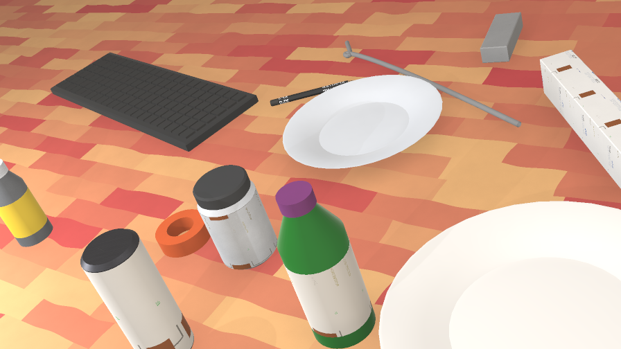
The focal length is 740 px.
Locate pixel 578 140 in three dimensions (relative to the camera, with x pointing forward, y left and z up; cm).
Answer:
(77.2, -28.0, 3.6)

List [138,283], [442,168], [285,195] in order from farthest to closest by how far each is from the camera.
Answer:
[442,168]
[138,283]
[285,195]

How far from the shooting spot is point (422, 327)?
2.022 ft

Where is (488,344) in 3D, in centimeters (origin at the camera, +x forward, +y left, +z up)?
(59.1, -14.3, -13.6)

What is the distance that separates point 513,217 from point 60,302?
48.7cm

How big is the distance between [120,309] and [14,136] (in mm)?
677

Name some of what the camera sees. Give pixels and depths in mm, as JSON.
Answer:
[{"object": "keyboard", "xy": [155, 99], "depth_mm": 1117}, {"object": "can", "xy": [135, 291], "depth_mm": 625}, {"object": "block", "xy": [502, 37], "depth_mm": 946}, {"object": "jar", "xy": [235, 217], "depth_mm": 715}]

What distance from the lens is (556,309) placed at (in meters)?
0.600

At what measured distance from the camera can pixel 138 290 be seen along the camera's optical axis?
2.054ft

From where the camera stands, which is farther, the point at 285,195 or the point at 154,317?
the point at 154,317

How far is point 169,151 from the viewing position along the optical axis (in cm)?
101.0

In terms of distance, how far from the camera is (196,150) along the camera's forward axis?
0.990 m

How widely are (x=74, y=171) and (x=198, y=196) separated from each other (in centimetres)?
39.9

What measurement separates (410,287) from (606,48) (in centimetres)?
44.5

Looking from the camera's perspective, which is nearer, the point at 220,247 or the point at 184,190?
the point at 220,247

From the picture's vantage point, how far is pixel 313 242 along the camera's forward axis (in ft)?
1.894

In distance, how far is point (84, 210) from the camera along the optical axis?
951mm

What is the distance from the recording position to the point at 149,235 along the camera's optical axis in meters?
0.862
